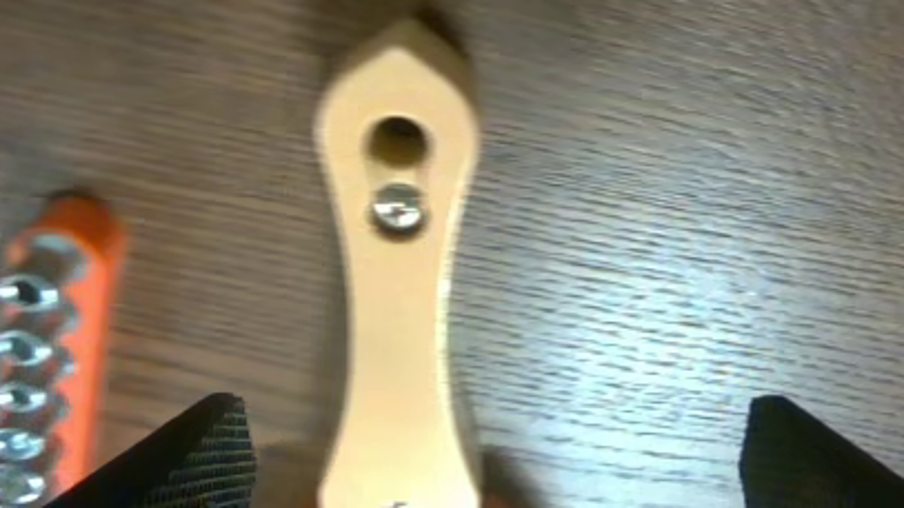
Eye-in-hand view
If the gripper must move away from the bit strip at 43,371, should it shift right or left in this view?

right

After turning the image a quarter turn clockwise, would the handle at 394,282 sit below or above the bit strip at 43,371?

below

Scanning the photo from top to bottom, which of the bit strip at 43,371 or the handle at 394,282 would you reach last?

the bit strip

